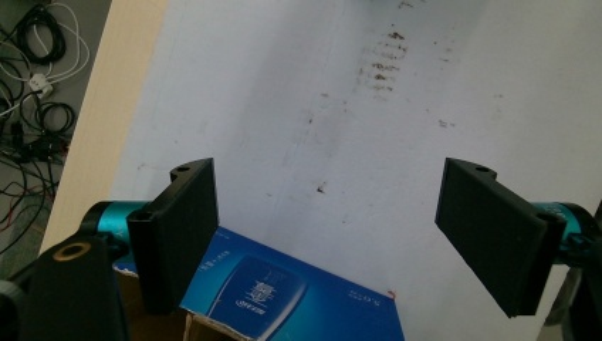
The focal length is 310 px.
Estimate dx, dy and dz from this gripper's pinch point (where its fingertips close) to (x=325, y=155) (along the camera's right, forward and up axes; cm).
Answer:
(1.7, 22.2, 2.4)

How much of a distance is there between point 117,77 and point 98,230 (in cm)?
39.5

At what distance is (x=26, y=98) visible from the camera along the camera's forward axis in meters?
1.16

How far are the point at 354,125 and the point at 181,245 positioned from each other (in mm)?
272

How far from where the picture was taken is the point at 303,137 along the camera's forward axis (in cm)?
33.9

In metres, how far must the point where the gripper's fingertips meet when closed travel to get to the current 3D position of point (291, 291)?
0.18

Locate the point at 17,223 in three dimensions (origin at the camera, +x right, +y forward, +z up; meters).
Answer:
(-1.117, 1.205, -0.209)

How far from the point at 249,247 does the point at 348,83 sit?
8.07 inches

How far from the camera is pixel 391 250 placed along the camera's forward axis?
0.33m

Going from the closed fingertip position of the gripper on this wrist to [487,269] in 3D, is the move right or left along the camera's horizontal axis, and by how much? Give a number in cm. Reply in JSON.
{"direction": "right", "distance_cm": 4.2}

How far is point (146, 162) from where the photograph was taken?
14.61 inches

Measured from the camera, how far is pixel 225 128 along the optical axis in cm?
35.3

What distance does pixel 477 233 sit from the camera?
0.09 meters

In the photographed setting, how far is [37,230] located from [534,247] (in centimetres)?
157.5

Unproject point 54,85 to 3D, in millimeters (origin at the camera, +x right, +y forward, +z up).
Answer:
(-943, 1168, 324)

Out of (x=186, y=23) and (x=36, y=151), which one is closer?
(x=186, y=23)

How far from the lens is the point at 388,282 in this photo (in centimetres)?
32.9

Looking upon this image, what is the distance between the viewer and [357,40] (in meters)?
0.33

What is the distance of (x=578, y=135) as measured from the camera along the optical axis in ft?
0.97

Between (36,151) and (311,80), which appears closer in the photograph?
(311,80)

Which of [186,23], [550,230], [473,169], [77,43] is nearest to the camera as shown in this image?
[550,230]

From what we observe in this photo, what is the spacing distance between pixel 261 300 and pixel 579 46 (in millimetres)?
374

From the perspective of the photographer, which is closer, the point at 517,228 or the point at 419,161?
the point at 517,228

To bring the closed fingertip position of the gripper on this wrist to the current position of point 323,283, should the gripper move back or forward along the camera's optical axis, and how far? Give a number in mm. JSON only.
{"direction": "forward", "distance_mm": 192}

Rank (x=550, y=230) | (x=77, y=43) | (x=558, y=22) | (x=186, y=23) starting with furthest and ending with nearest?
(x=77, y=43) > (x=186, y=23) > (x=558, y=22) > (x=550, y=230)

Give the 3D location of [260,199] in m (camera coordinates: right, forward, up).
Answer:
(-0.046, 0.349, -0.033)

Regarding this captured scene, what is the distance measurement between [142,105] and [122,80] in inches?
2.36
